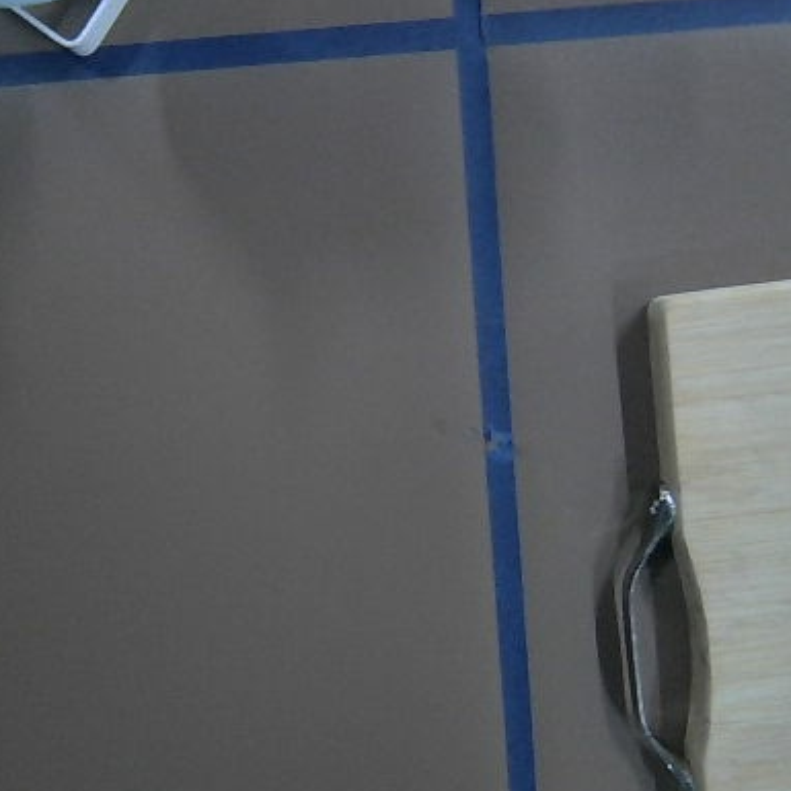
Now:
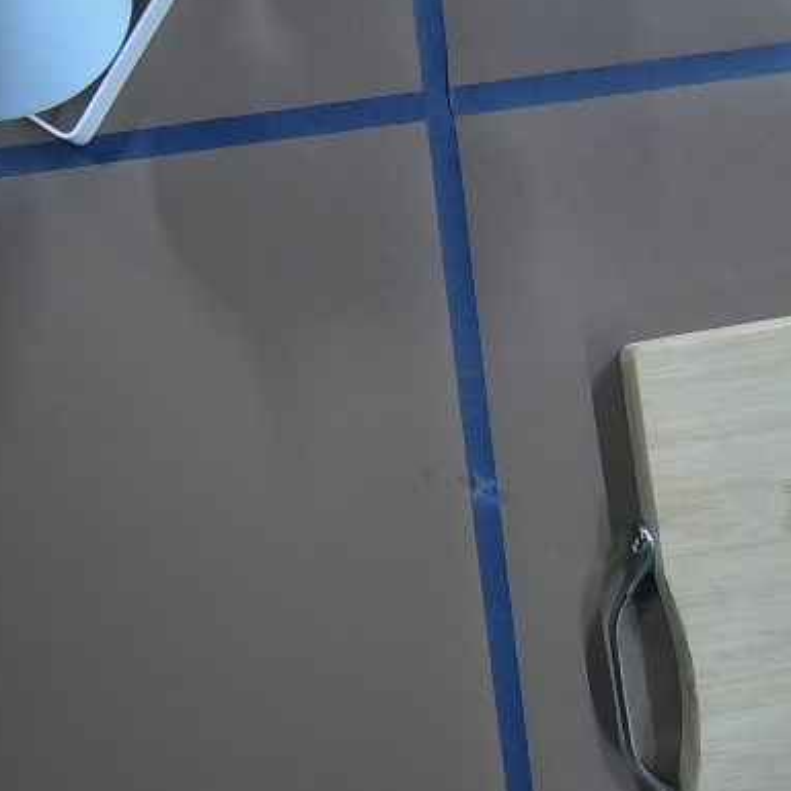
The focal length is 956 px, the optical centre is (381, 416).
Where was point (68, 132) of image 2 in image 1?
[72, 39]
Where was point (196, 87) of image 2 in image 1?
[211, 0]
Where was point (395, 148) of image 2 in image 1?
[421, 77]
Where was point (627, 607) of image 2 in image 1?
[642, 570]
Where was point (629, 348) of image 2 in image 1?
[659, 300]
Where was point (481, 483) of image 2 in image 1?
[496, 437]
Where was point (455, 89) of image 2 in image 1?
[487, 16]
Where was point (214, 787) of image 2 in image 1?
[203, 746]
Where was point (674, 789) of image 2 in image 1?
[680, 759]
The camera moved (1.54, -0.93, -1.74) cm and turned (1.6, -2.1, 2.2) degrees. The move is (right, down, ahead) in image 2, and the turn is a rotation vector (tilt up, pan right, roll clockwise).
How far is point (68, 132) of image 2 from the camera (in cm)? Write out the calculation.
In image 1: (72, 39)
Lens distortion: small
Corrected for the turn = (72, 39) rotated by (-1.6, 2.1, -2.2) degrees = (100, 85)
Shift in y = 85 − 132 = -47 px
Pixels from centre = 85 − 416 = -331 px
Depth = (focal length × move down − pixels from centre × move ahead) ÷ shift = (956 × (-0.93) − (-331) × (-1.74)) ÷ (-47) = (-889.08 − 575.94) ÷ (-47) = -1465.02 ÷ (-47) = 31.2 cm
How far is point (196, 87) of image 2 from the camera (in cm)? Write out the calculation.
In image 1: (211, 0)
Lens distortion: small
Corrected for the turn = (211, 0) rotated by (-1.6, 2.1, -2.2) degrees = (234, 40)
Shift in y = 40 − 87 = -47 px
Pixels from centre = 40 − 416 = -376 px
Depth = (focal length × move down − pixels from centre × move ahead) ÷ shift = (956 × (-0.93) − (-376) × (-1.74)) ÷ (-47) = (-889.08 − 654.24) ÷ (-47) = -1543.32 ÷ (-47) = 32.8 cm
